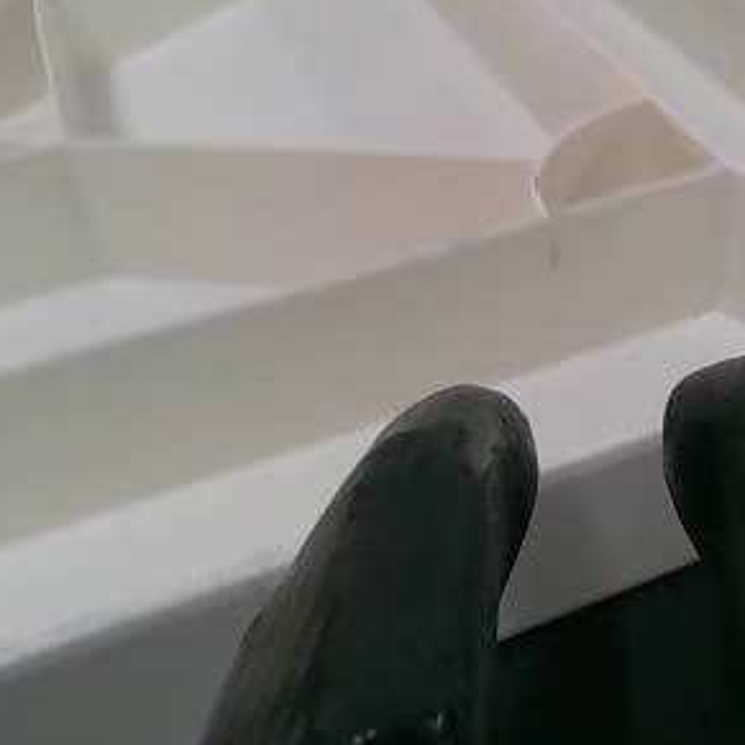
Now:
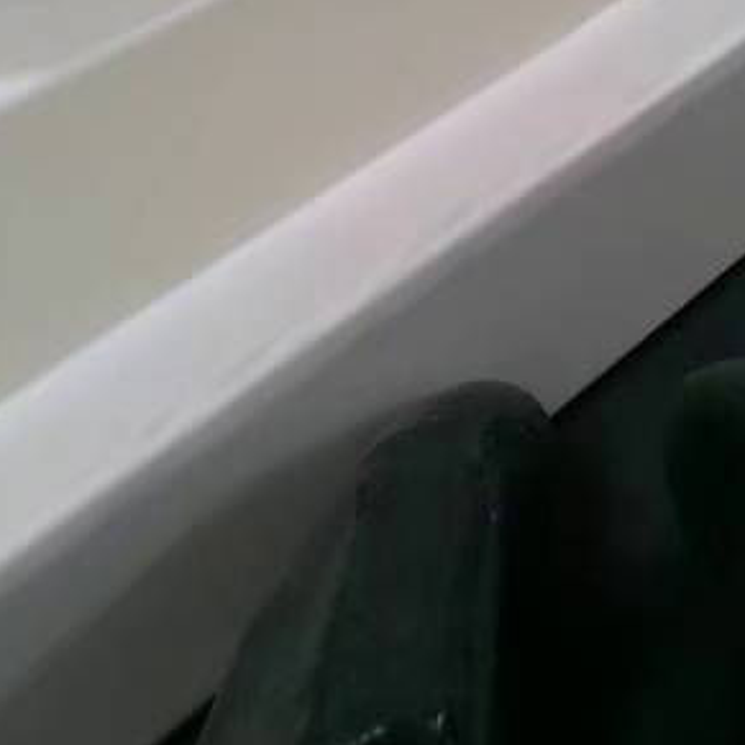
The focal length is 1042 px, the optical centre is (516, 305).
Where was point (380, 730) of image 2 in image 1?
on the gripper
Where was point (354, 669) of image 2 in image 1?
on the gripper
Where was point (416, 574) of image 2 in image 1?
on the gripper
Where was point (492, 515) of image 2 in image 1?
on the gripper
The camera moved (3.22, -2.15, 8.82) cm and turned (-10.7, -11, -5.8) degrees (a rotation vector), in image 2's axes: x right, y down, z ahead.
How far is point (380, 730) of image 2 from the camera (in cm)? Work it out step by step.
Same point in image 1: it moves with the camera, so can't triangulate
Depth: about 5.6 cm
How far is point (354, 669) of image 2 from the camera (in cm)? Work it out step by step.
Same point in image 1: it moves with the camera, so can't triangulate
Depth: about 5.9 cm
